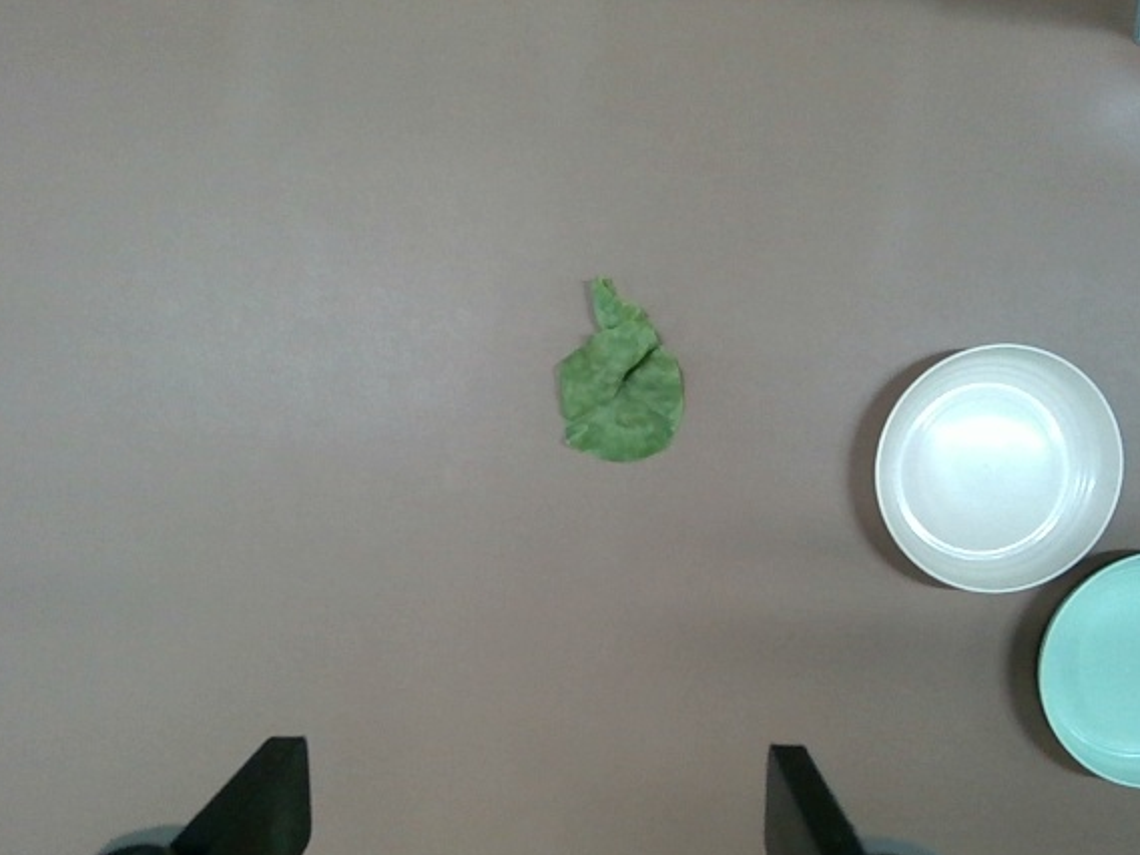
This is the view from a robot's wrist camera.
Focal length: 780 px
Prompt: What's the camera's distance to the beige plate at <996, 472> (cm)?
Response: 63.1cm or so.

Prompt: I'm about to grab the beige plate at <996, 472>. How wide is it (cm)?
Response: 20.0cm or so.

